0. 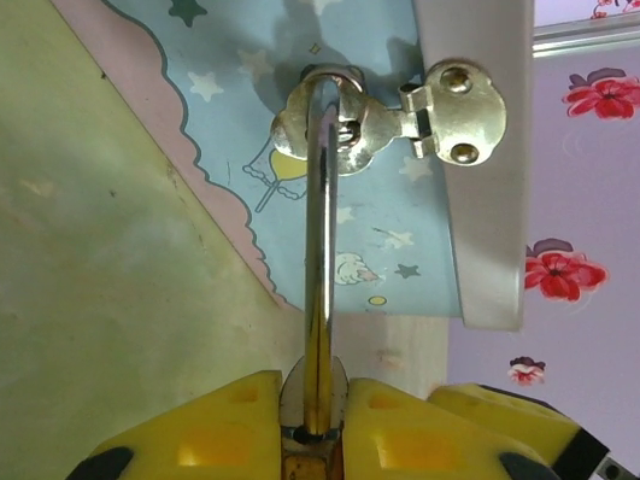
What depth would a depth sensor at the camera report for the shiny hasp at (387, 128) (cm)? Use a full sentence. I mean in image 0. The camera's distance to the shiny hasp at (387, 128) comes out to 7.9 cm.
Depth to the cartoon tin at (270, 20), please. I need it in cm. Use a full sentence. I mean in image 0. Seen from the camera, the cartoon tin at (270, 20) lies at a depth of 7.1 cm.
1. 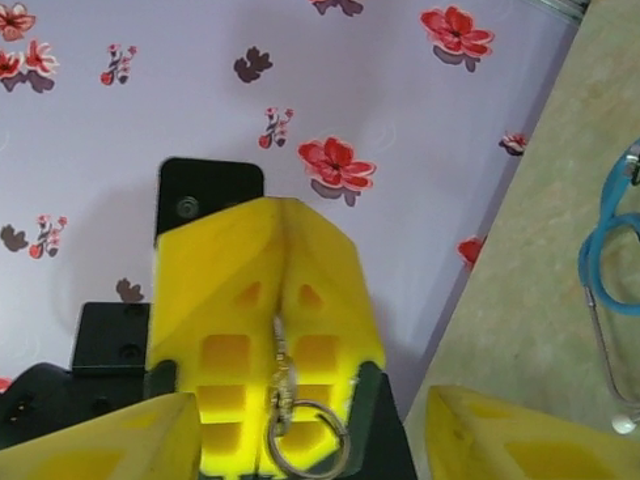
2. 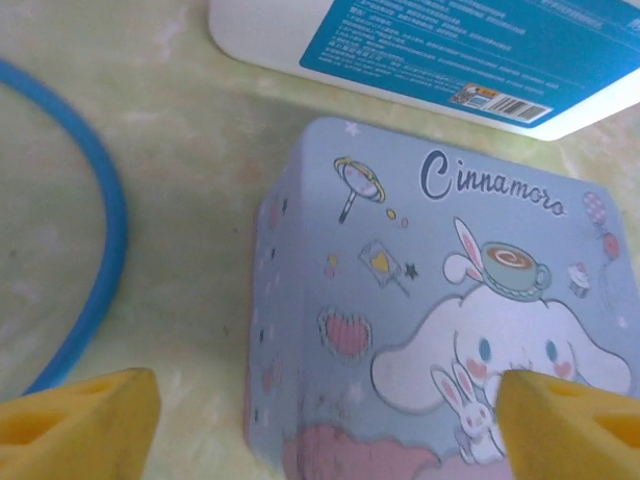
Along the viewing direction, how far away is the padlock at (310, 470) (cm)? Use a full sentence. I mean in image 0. Seen from the camera, the padlock at (310, 470) lies at a depth of 7.0 cm.
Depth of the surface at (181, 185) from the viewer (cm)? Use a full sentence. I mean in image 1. The range from the camera to the surface at (181, 185) is 19.3 cm.
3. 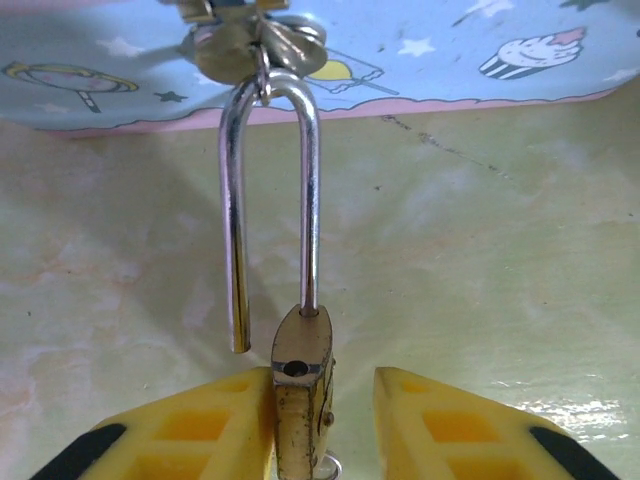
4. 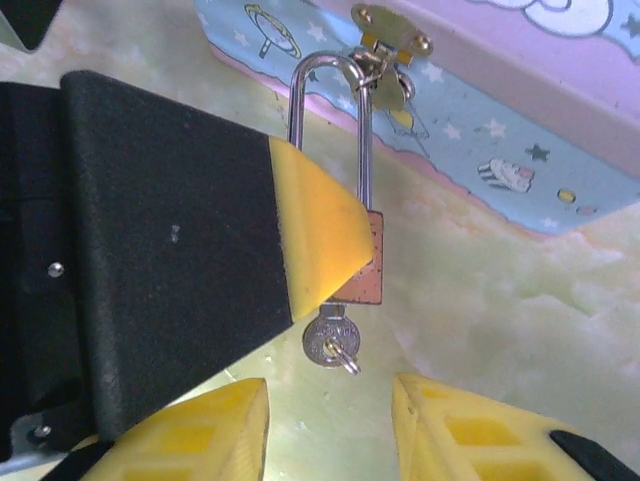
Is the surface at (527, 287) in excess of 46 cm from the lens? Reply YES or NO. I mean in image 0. YES
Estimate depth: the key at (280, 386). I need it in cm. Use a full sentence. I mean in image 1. The estimated depth of the key at (280, 386) from the camera is 10.8 cm.
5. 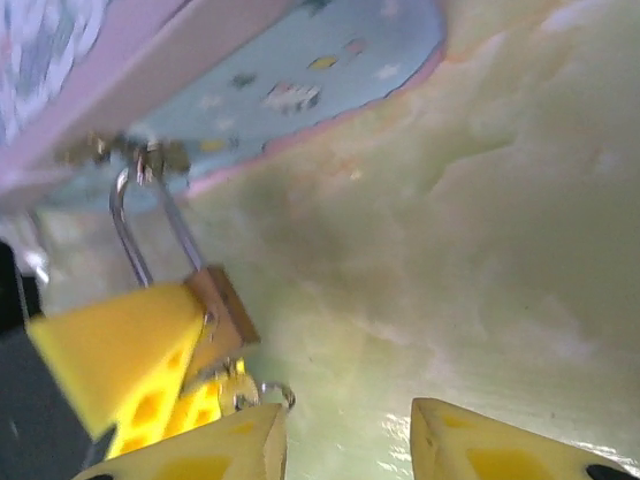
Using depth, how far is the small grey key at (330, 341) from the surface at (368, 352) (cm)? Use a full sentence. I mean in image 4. The distance of the small grey key at (330, 341) from the surface at (368, 352) is about 4.7 cm.
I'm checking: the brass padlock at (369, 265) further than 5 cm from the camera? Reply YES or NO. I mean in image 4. YES
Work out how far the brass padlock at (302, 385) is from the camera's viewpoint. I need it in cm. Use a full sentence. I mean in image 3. In camera coordinates, the brass padlock at (302, 385) has a depth of 7.5 cm.
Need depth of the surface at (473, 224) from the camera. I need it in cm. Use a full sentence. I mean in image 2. Seen from the camera, the surface at (473, 224) lies at a depth of 16.5 cm.
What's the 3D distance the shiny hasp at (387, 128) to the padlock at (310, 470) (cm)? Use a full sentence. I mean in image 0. The actual distance between the shiny hasp at (387, 128) and the padlock at (310, 470) is close to 5.5 cm.
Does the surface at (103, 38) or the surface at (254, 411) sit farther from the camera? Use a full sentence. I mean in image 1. Comparing the surface at (254, 411) and the surface at (103, 38), the more distant object is the surface at (103, 38).
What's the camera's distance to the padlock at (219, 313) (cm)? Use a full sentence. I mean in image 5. The estimated depth of the padlock at (219, 313) from the camera is 12.1 cm.
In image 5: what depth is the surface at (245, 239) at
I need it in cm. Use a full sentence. Looking through the camera, the surface at (245, 239) is about 18.4 cm away.
